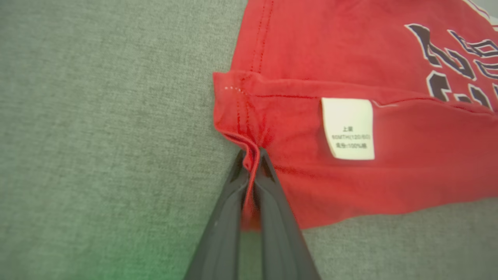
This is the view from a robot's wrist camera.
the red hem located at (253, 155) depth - 8.9 cm
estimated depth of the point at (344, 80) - 11.4 cm
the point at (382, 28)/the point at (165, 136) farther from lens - the point at (382, 28)
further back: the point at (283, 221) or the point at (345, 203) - the point at (345, 203)
